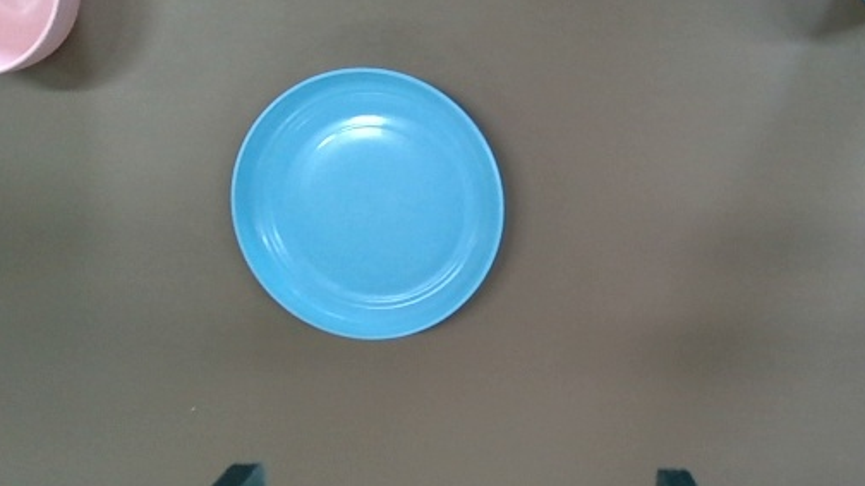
How much space is there between your fingertips and the blue plate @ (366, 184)? [inches] Just the number.
14.4
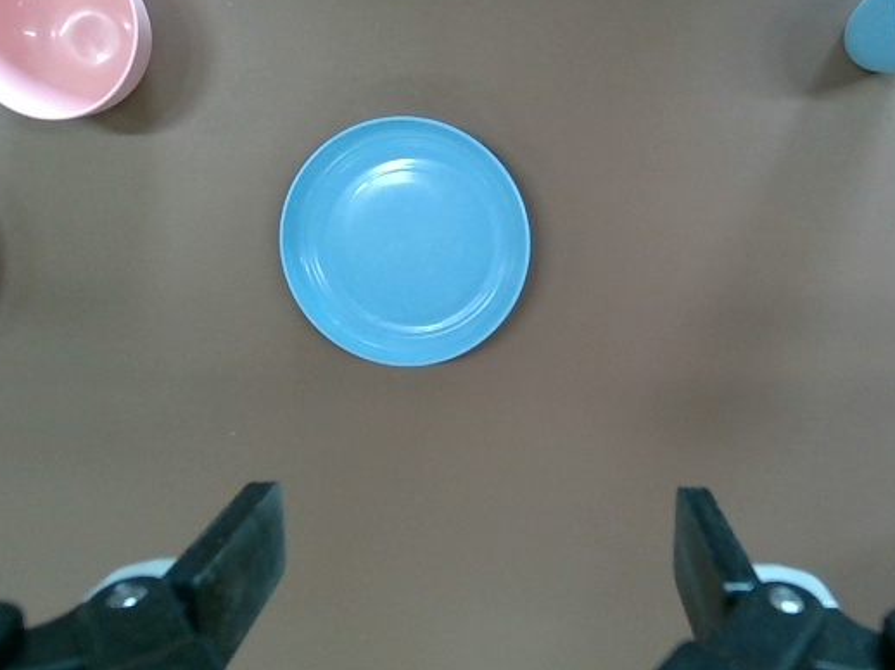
How much space is there between your fingertips and the blue plate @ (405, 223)? [inches] Just the number.
15.9
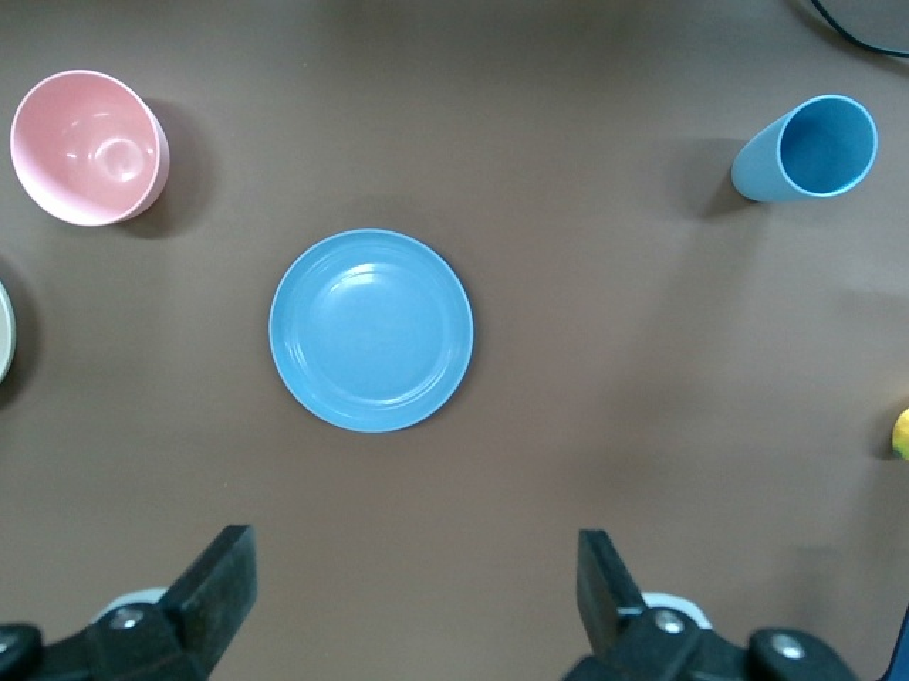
How much space is there between your fingertips and the blue plate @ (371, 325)? [inches] Just the number.
15.9
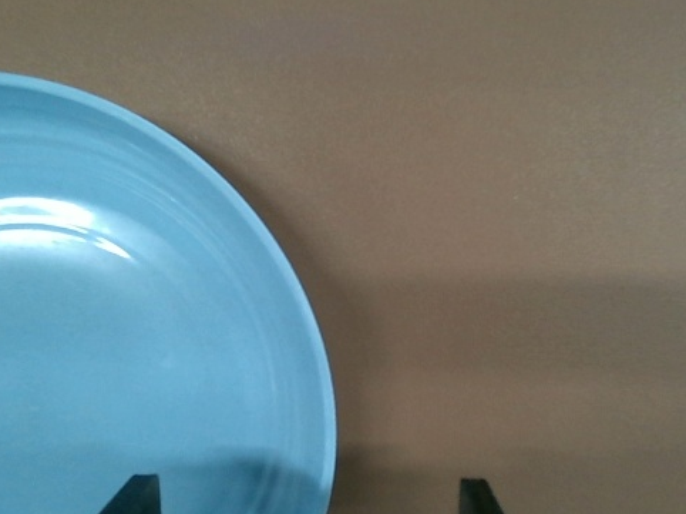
How much space is there between your fingertips and the blue plate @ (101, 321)? [inches] Just the number.
3.4
